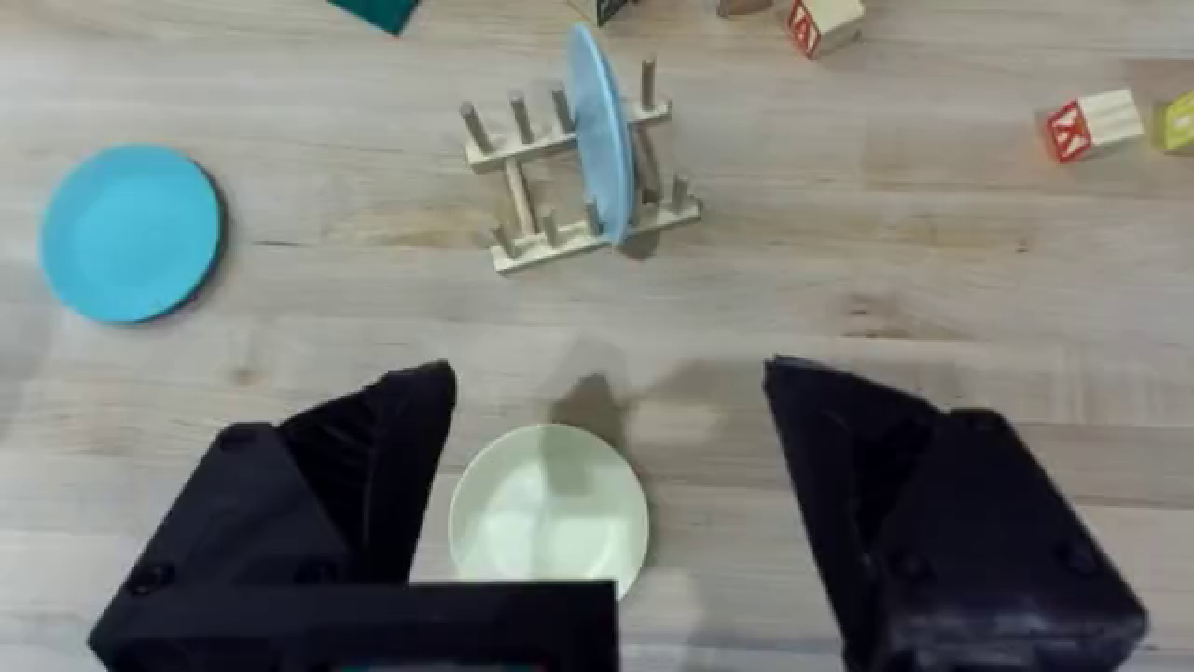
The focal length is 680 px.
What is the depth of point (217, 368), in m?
0.418
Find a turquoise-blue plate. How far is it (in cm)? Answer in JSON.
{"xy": [129, 236], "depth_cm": 42.9}
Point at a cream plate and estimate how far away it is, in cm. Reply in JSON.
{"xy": [551, 508], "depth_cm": 39.3}
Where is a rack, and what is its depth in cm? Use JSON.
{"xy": [558, 178], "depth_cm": 42.6}
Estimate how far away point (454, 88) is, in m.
0.439
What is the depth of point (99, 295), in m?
0.422
